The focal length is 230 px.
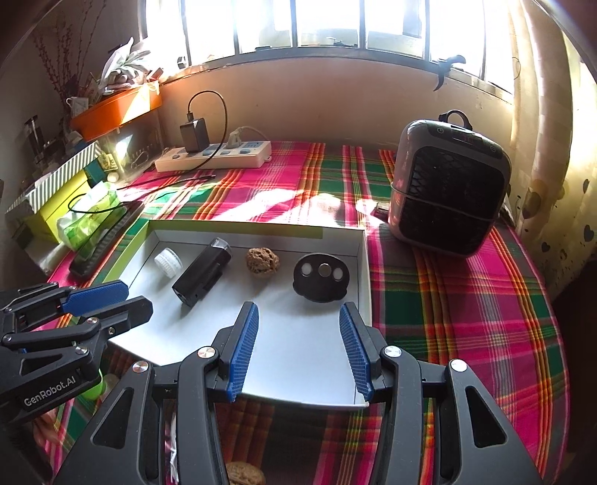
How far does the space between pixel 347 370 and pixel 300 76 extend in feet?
1.68

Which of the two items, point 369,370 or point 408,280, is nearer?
point 369,370

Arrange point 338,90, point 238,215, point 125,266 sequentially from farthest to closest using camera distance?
point 338,90, point 238,215, point 125,266

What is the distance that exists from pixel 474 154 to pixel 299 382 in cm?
22.7

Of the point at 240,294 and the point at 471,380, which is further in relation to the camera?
the point at 240,294

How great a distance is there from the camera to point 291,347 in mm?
163

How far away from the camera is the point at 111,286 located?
129mm

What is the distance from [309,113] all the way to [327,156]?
0.13 metres

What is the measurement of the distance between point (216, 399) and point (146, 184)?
0.47 m

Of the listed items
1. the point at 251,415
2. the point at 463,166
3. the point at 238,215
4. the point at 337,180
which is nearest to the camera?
the point at 251,415

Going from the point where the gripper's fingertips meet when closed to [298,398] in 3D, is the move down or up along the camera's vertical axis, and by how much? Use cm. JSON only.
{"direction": "down", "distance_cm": 6.6}

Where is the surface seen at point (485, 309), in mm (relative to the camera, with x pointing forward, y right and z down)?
(166, 189, 60)

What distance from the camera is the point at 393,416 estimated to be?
0.05 meters

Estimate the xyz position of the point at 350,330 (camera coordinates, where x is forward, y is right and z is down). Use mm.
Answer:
(96, 24, 36)

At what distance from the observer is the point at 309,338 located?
167 millimetres

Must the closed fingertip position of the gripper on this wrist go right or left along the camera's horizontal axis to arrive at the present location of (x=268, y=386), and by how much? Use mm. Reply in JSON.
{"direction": "left", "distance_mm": 21}

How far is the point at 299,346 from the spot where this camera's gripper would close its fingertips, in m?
0.05

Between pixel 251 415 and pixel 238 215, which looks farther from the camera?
pixel 238 215

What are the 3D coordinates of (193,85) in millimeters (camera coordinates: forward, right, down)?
(422, -258, -412)

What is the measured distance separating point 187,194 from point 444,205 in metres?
0.35

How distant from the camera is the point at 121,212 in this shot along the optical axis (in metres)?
0.31

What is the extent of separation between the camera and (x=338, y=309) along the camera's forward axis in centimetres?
18.3

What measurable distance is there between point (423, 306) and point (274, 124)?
0.48 meters

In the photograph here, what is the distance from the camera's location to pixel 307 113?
440mm

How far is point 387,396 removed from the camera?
63 millimetres

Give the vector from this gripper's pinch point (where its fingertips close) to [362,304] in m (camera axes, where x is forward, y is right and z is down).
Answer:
(0.038, 0.049, 0.005)

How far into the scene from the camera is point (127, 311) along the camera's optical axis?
0.11m
